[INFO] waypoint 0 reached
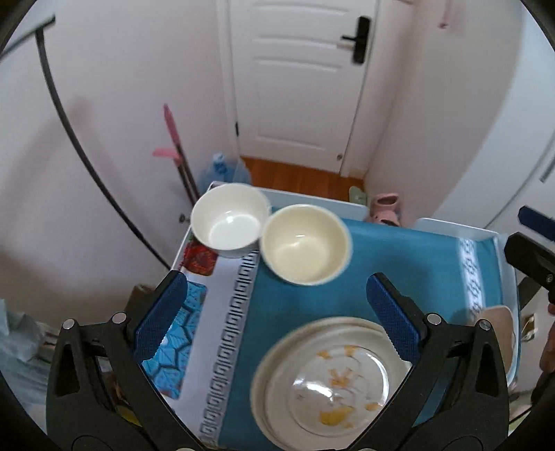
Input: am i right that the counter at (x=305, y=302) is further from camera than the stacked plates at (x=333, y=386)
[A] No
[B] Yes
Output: [B]
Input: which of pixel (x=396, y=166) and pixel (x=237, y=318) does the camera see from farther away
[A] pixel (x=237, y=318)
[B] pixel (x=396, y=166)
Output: [B]
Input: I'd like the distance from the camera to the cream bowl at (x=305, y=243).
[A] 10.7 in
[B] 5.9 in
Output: [A]
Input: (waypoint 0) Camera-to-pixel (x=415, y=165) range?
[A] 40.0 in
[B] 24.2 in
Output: [B]
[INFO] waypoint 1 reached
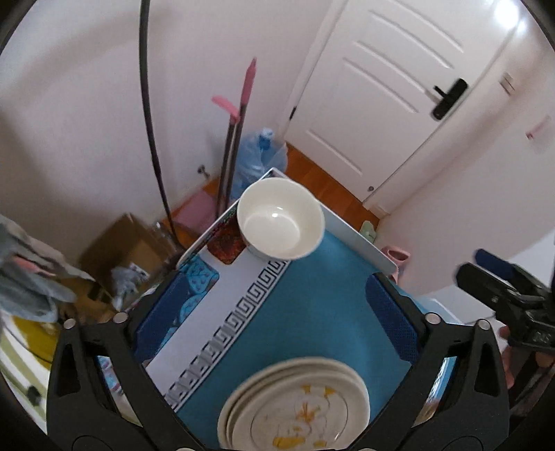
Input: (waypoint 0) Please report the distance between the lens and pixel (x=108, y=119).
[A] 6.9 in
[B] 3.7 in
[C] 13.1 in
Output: [C]
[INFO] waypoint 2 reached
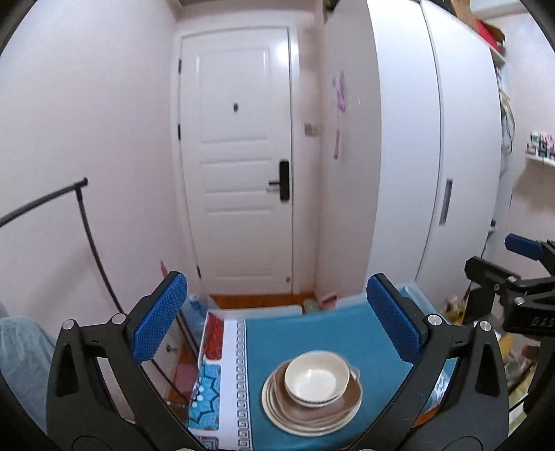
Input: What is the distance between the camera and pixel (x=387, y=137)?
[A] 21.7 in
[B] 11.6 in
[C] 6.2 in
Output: [A]
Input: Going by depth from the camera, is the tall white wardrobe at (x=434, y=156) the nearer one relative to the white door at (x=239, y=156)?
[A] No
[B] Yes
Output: [B]
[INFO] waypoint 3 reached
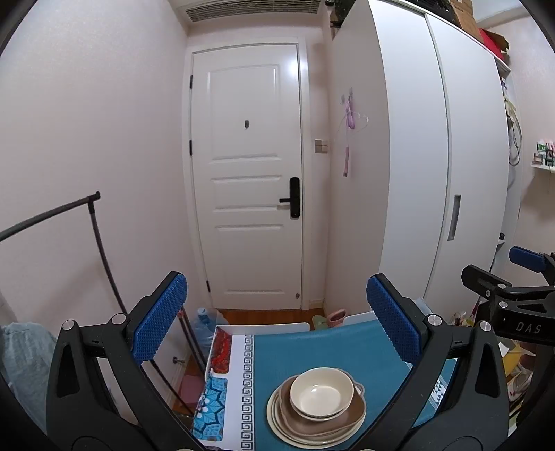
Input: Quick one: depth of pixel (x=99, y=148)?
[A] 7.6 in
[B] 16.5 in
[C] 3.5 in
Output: [B]
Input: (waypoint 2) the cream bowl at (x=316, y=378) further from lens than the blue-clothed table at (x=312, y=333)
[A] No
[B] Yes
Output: [A]
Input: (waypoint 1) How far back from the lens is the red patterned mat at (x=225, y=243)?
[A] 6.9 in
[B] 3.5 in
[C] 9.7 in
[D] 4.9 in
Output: [C]
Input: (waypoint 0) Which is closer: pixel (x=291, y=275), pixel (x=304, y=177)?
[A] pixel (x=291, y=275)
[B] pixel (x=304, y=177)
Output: [A]
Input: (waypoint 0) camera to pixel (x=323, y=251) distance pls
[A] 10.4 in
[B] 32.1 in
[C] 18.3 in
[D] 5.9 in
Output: [A]
